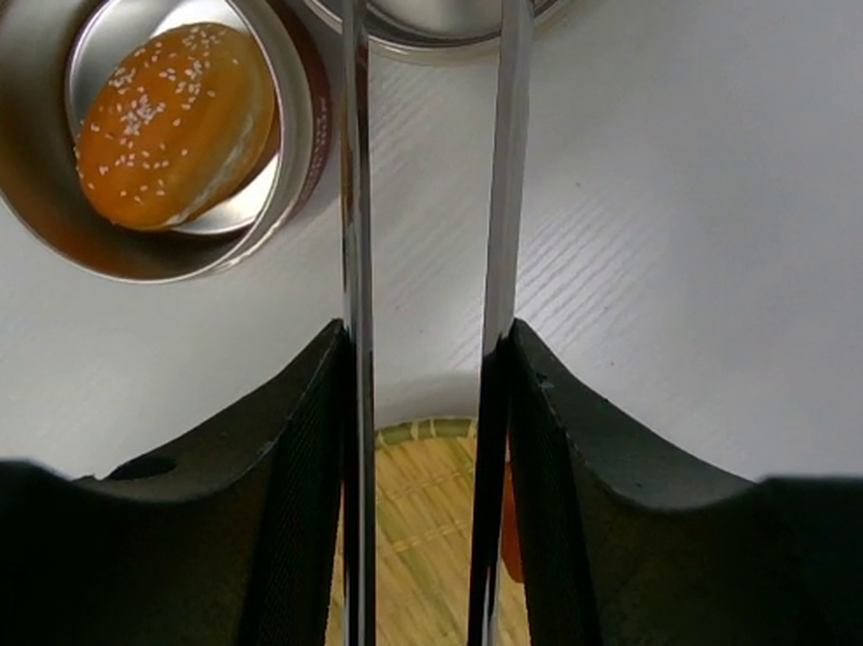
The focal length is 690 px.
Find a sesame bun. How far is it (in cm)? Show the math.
Position in the image: (175, 130)
Endpoints: (129, 57), (223, 198)
Size in pixels = √((223 − 129)² + (198 − 57)²) = 169 px
Real size ≈ 5.6 cm
Distance from the camera = focal length × real size / size in pixels = 690 × 5.6 / 169 = 22.9 cm
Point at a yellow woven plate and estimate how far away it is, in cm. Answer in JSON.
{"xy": [423, 458], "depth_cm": 28.3}
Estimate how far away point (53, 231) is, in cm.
23.7
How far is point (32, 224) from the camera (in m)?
0.233
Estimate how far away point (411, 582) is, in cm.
30.6
